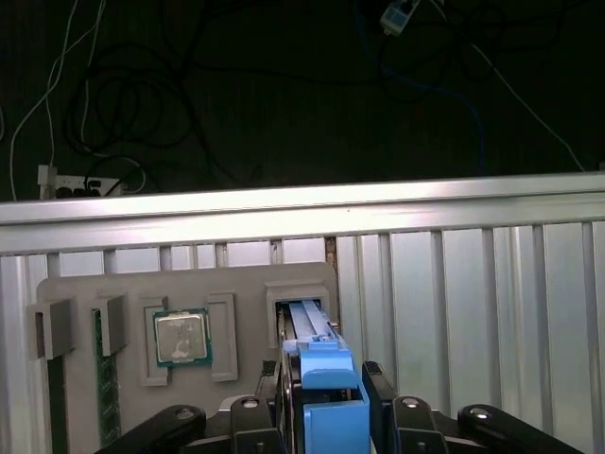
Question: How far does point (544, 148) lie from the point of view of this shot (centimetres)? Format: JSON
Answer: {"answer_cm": 113.1}

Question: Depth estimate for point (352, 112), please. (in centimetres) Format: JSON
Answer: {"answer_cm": 110.0}

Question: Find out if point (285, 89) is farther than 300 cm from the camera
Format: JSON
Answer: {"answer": false}

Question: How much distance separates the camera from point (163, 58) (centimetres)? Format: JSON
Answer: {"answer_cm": 107.8}

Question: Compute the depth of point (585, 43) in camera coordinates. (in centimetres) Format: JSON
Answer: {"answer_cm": 113.1}

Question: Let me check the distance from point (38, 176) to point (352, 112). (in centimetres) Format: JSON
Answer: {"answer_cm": 93.8}

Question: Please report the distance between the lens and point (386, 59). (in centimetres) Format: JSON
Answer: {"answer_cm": 110.3}

